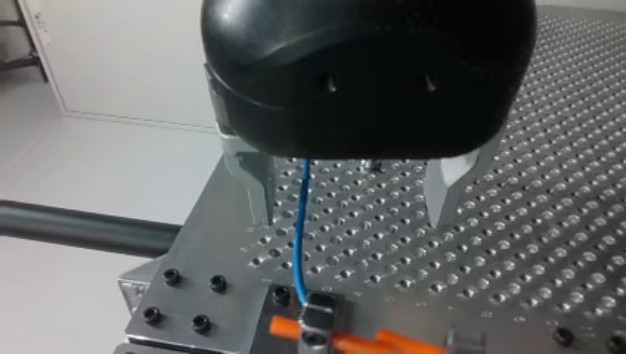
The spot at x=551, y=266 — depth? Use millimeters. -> Approximately 314 millimeters.
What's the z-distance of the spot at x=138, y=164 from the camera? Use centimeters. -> Approximately 152.3 centimeters.
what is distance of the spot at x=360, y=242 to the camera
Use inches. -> Approximately 12.8 inches.
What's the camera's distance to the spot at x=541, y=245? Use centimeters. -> Approximately 32.9 centimeters.
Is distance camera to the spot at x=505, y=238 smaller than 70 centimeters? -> Yep.
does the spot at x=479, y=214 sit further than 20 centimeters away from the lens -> Yep.
